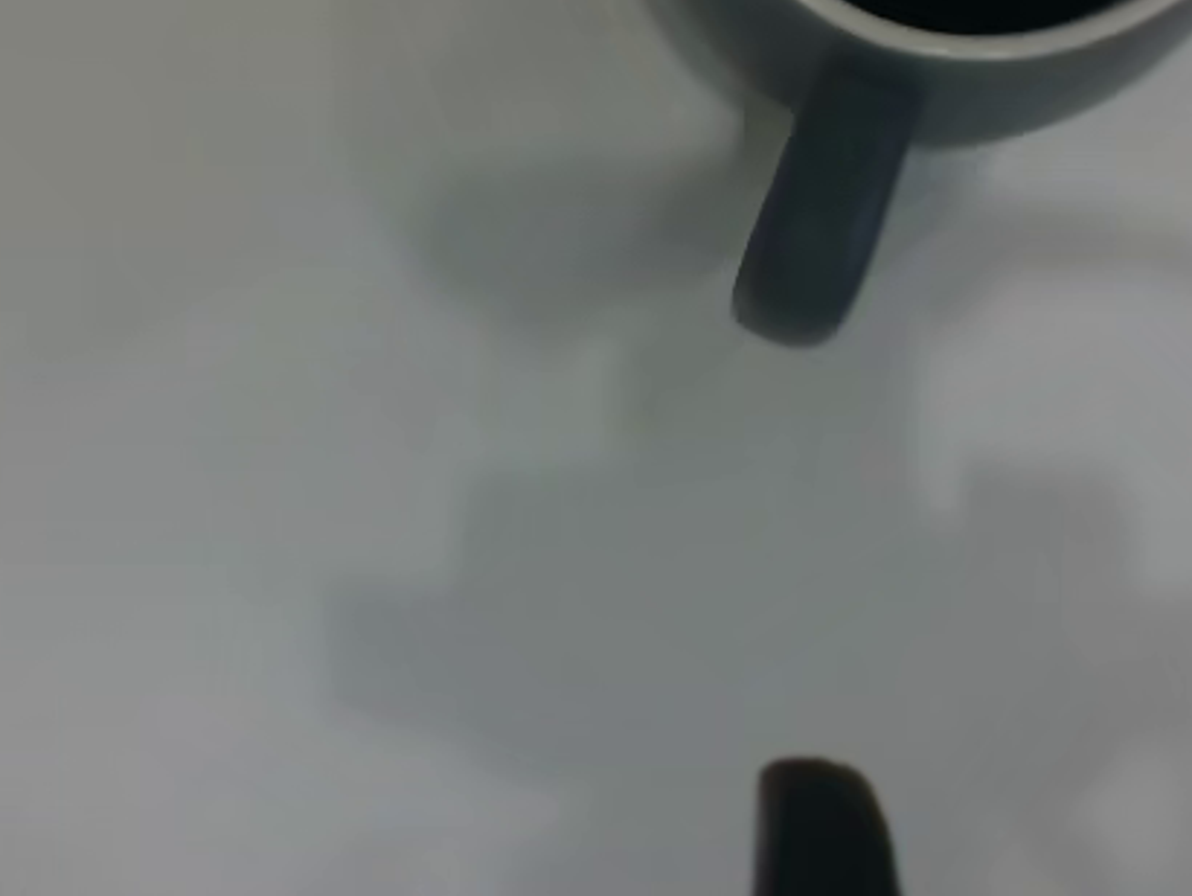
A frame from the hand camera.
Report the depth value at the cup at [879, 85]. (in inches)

approx. 8.9 in

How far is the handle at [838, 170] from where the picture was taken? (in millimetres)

approx. 226 mm

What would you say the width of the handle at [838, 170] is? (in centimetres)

approx. 1.4 cm

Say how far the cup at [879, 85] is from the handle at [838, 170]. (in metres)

approx. 0.012 m

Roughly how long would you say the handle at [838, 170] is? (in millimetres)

approx. 35 mm

